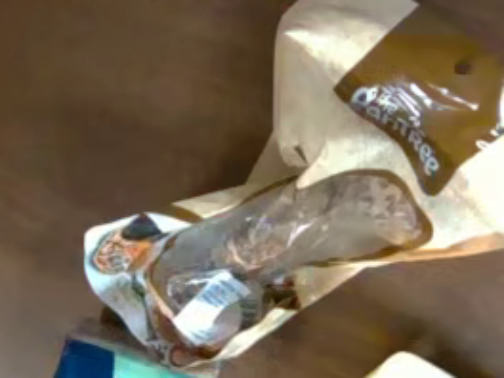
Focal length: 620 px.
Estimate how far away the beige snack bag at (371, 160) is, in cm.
27.6
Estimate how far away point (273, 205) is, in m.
0.28
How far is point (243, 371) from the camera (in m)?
0.33
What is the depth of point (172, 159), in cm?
33.4
